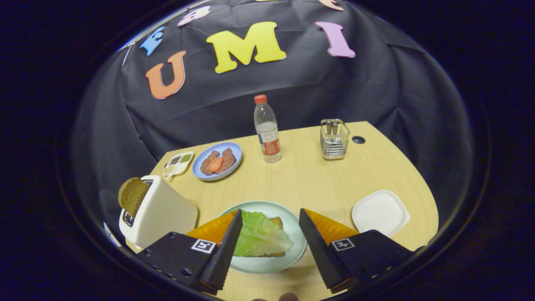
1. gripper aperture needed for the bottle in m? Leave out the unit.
0.058
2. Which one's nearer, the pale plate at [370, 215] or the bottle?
pale plate
